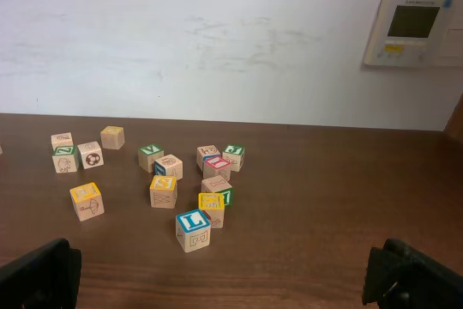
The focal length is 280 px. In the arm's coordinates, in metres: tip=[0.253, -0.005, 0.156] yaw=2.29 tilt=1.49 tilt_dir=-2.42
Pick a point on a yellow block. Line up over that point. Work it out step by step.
Yellow block: at (87, 191)
Where the gripper would land: below the picture
Error right in the picture ≈ -0.148 m
Error up in the picture ≈ 0.206 m
Picture right, in the arm's axes = (cos(yaw), sin(yaw)) = (cos(2.29), sin(2.29)) = (-0.659, 0.752)
Picture up, in the arm's axes = (-sin(yaw), cos(yaw)) = (-0.752, -0.659)
Move = error right * picture right + error up * picture up = -0.148 * (-0.659, 0.752) + 0.206 * (-0.752, -0.659) = (-0.057, -0.247) m
New position = tip + move = (0.253, -0.005) + (-0.057, -0.247) = (0.196, -0.252) m
Length of the move = sqrt((-0.057)^2 + (-0.247)^2) = 0.253 m
Lined up before moving (within 0.02 m)? 0.253 >= 0.02, so no
